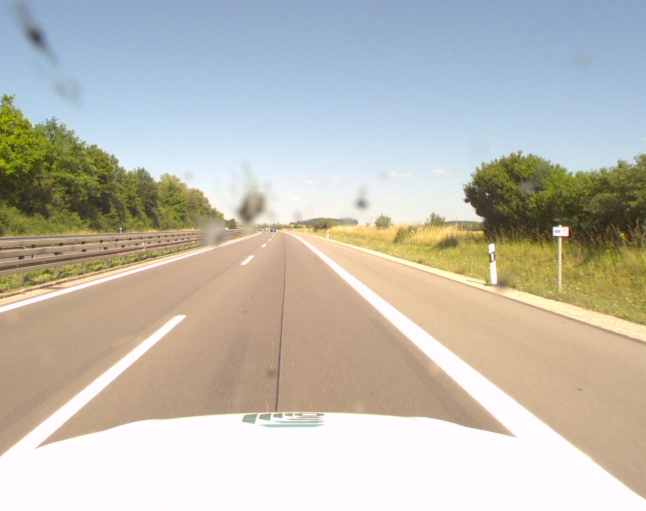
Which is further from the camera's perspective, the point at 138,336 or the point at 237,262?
the point at 237,262

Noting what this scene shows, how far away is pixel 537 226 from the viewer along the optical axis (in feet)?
66.2

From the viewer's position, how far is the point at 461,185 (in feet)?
78.1

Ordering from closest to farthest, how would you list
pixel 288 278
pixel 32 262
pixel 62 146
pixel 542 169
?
pixel 32 262 < pixel 288 278 < pixel 542 169 < pixel 62 146

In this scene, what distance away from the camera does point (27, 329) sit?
24.1ft

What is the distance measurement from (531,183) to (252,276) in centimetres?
1206

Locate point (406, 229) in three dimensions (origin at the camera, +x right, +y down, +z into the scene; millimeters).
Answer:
(5549, -1892, 35996)

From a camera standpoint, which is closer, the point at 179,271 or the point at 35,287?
the point at 35,287

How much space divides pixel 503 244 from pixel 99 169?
5914 centimetres

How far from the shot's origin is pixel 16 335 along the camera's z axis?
6943mm

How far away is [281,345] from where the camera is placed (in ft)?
21.2

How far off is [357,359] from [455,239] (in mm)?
19964

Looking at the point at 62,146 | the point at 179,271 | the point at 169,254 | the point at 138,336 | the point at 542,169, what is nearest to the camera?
the point at 138,336

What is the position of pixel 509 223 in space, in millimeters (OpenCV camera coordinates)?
(7665, -1371, 22081)

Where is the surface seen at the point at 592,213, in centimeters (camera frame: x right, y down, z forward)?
(830, -136, 1667)

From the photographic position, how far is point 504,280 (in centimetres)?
1412

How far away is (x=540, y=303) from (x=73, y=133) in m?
61.9

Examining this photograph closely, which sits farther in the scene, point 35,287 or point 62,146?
point 62,146

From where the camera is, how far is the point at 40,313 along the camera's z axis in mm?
8770

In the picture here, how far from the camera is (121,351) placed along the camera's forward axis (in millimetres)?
6095

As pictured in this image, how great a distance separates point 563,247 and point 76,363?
15.1 m

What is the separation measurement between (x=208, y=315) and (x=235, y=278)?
6018 mm

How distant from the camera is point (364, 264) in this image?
19684mm
